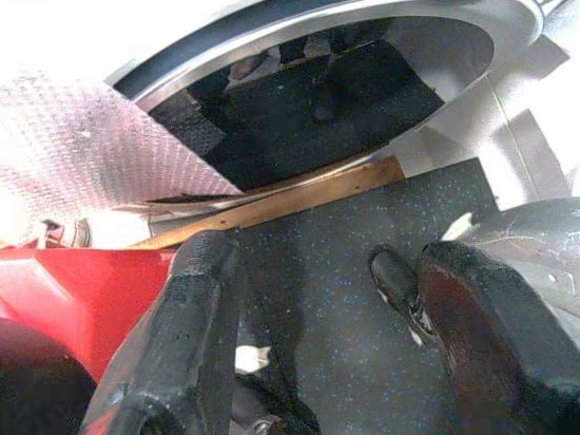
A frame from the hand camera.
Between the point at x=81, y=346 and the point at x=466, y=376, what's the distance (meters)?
0.264 meters or so.
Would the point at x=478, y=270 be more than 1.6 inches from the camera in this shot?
Yes
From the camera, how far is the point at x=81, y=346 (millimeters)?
Looks like 276 millimeters.
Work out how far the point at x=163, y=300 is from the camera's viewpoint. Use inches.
I'd say 2.7 inches.
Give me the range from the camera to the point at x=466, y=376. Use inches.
I'd say 3.2 inches.
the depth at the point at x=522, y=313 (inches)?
2.6 inches, roughly.
